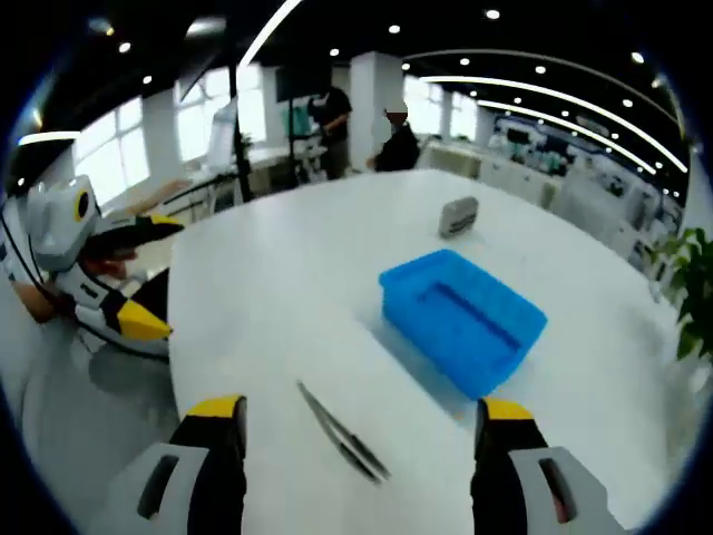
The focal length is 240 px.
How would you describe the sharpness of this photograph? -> Soft and somewhat blurry
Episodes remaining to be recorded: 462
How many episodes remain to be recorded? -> 462 episodes
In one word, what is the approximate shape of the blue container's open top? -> Rectangular
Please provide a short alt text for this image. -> A wide-angle gripper view shows tweezers and a blue container on a white table in a large indoor workspace.
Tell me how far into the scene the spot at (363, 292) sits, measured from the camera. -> Estimated at 324 mm.
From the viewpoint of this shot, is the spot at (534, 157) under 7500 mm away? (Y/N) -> Y
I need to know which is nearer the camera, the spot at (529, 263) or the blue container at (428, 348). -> Should be the blue container at (428, 348).
